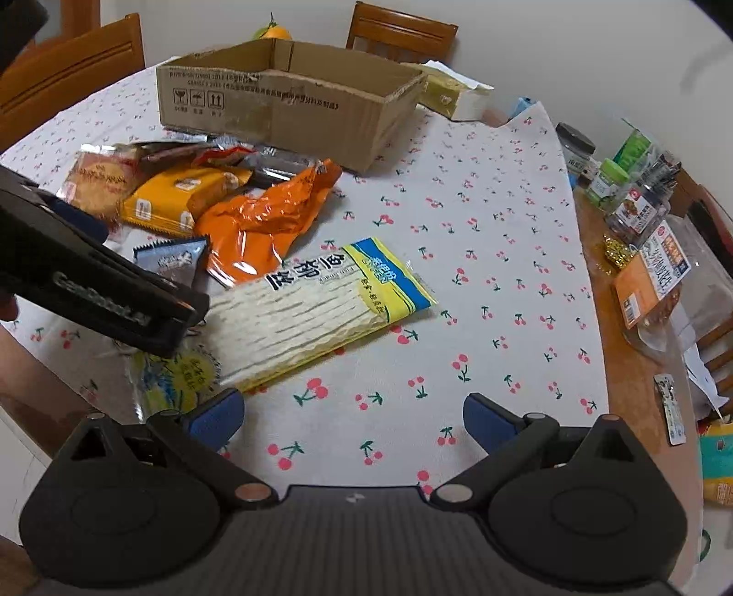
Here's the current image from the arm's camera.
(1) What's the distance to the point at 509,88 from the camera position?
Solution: 100.0 centimeters
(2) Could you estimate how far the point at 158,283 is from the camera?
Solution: 11.6 centimeters
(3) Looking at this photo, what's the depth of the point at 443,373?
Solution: 19.3 centimeters
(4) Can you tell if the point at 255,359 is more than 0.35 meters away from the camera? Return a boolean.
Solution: false
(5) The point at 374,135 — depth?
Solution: 26.1 centimeters
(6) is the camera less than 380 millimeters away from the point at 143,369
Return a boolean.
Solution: true
